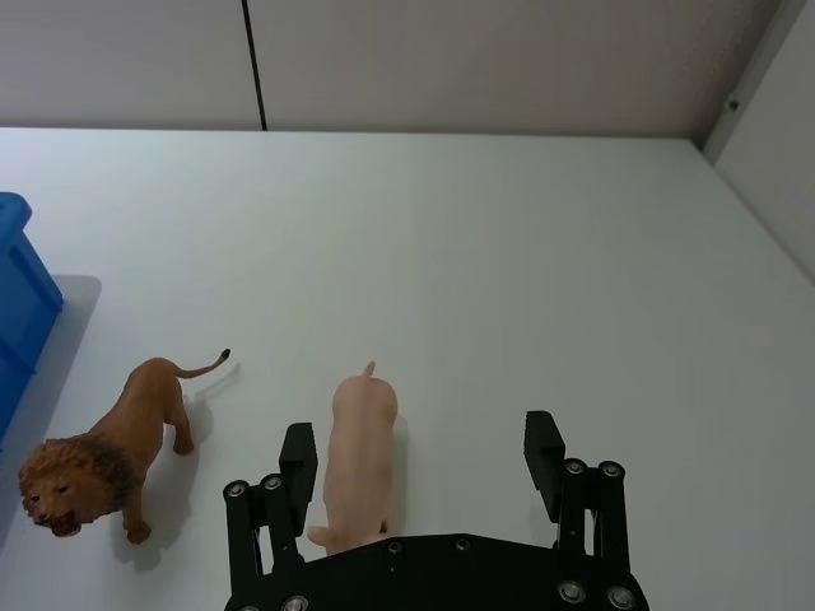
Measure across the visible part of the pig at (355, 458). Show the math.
Real size ≈ 2.8 cm
Edge pixels: (327, 453), (391, 466)
Apparent size = sqrt((391 - 327)^2 + (466 - 453)^2) = 65 px
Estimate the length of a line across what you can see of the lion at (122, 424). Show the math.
Real size ≈ 7.9 cm
Edge pixels: (67, 537), (156, 358)
Apparent size = sqrt((156 - 67)^2 + (537 - 358)^2) = 200 px
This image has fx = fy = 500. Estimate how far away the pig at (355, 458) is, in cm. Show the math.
Depth = focal length * real size / apparent size = 500 * 2.8 / 65 = 21.5 cm
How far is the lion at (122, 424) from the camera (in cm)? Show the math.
Depth = focal length * real size / apparent size = 500 * 7.9 / 200 = 19.8 cm
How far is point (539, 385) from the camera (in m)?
0.290
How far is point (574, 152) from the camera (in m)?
0.470
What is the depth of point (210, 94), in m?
0.451
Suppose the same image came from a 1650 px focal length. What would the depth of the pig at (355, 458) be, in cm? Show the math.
Depth = focal length * real size / apparent size = 1650 * 2.8 / 65 = 71.1 cm
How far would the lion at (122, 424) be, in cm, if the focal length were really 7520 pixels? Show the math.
Depth = focal length * real size / apparent size = 7520 * 7.9 / 200 = 297.0 cm
